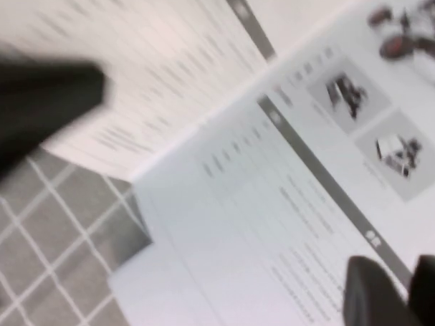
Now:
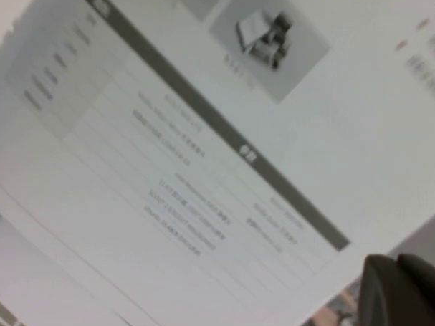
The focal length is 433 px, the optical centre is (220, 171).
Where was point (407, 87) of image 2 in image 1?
out of view
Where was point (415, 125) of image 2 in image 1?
out of view
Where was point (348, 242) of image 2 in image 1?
out of view
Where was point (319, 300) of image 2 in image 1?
out of view
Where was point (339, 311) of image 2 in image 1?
out of view
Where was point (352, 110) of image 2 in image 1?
out of view
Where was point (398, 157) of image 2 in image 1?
out of view
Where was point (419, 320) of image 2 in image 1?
on the gripper
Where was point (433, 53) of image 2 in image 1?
out of view
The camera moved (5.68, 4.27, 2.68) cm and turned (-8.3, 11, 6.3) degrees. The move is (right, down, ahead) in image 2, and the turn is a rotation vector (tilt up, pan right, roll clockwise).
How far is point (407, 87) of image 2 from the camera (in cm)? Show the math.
Same point in image 1: out of view, so can't triangulate
Estimated depth ≈ 21.0 cm
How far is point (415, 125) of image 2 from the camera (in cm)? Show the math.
Same point in image 1: out of view, so can't triangulate
Estimated depth ≈ 21.4 cm
